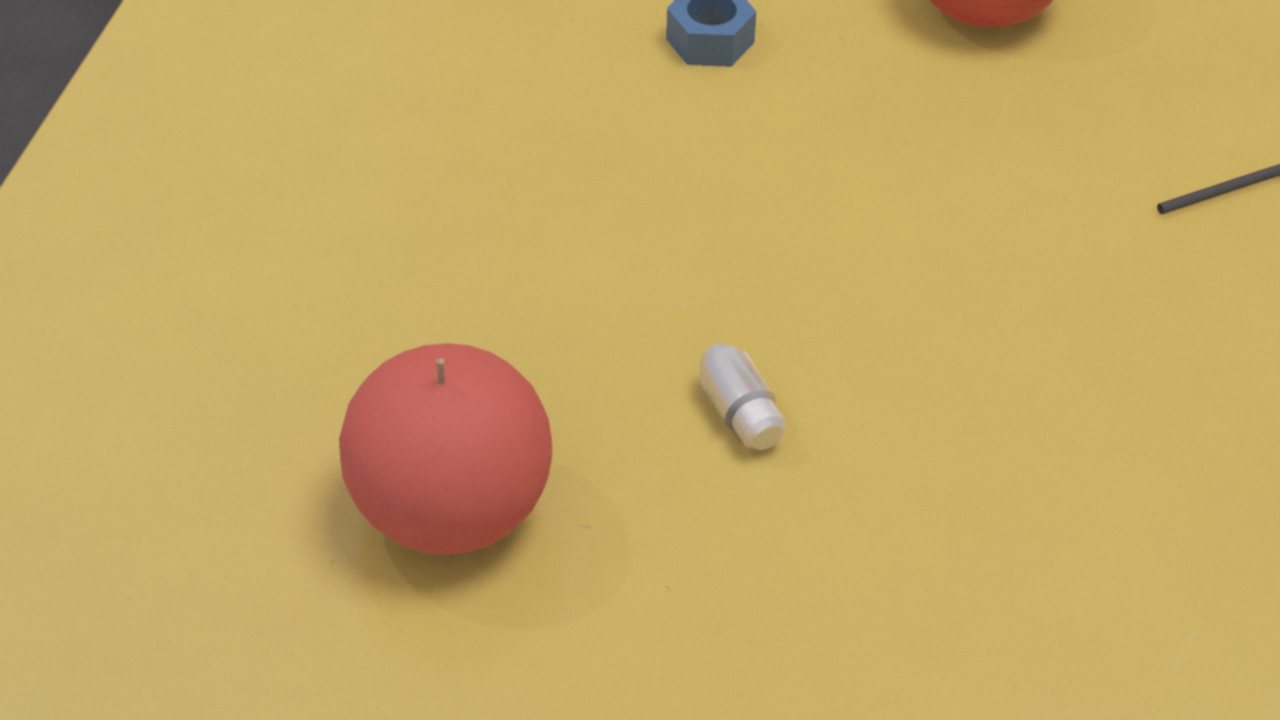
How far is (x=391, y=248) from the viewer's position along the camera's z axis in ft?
2.878

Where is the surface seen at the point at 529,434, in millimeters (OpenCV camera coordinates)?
(-36, 24, 748)

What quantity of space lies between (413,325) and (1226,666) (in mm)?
312

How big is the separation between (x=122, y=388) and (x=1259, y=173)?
44.3cm

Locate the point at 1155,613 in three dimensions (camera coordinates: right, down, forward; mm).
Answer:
(171, 84, 767)

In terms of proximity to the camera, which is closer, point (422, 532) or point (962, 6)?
point (422, 532)

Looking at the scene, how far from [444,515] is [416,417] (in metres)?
0.033

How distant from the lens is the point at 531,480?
75.1 centimetres

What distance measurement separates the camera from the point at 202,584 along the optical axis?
2.521ft

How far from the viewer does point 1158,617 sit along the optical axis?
0.766 metres

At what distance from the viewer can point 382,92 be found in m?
0.938

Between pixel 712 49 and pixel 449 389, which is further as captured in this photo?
pixel 712 49

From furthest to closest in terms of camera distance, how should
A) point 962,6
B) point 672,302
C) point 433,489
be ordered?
point 962,6 > point 672,302 > point 433,489

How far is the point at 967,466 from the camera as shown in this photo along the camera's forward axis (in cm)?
80.9

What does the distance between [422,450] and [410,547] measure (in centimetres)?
4.4

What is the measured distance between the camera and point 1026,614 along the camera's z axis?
0.766 meters

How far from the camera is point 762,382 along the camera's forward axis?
2.658ft
